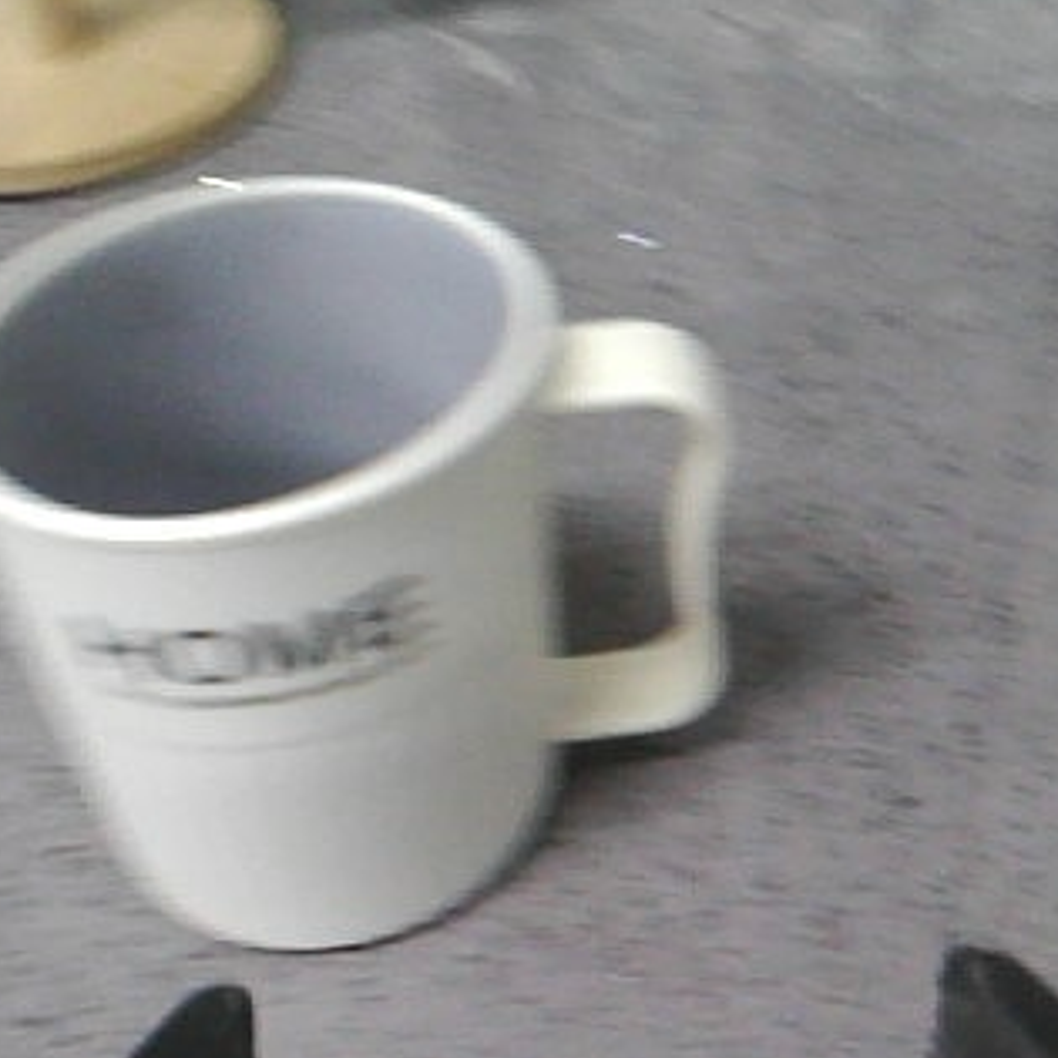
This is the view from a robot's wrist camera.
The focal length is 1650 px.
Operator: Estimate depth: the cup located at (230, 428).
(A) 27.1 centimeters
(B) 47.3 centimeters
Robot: A
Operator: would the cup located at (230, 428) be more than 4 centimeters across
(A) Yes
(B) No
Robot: A
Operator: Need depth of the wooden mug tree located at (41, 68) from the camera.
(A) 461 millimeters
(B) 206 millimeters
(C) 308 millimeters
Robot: A
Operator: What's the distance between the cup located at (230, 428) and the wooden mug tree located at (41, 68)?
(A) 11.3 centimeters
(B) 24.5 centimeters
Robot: B
